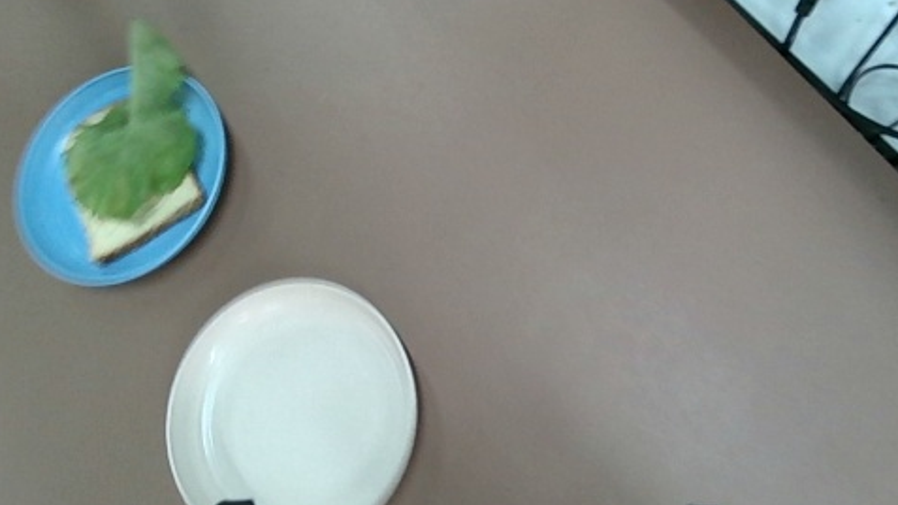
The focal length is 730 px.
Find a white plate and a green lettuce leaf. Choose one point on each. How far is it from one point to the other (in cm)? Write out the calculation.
White plate: at (292, 394), depth ≈ 55.7 cm
Green lettuce leaf: at (130, 159), depth ≈ 60.2 cm
Gap across the image ≈ 24.0 cm
Depth gap = 60.2 − 55.7 = 4.5 cm
Straight-line distance = √(gap across the image² + depth gap²) = √(24.0² + 4.5²) = 24.4 cm
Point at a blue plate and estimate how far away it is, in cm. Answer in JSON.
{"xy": [46, 217], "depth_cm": 62.8}
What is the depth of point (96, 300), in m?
0.616
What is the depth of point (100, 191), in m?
0.603
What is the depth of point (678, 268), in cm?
53.6
